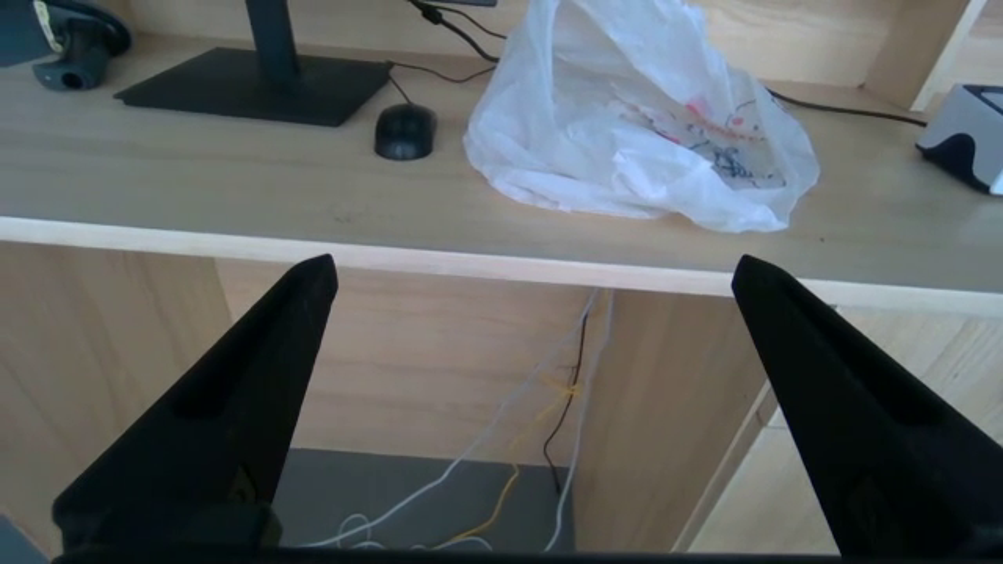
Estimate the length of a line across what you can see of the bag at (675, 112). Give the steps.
True span ≈ 29.0 cm
Edge pixels: (488, 88), (800, 128)
Span in the image = √((800 − 488)² + (128 − 88)²) = 315 px
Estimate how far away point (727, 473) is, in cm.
48.8
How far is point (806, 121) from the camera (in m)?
0.602
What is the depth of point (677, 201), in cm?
33.6
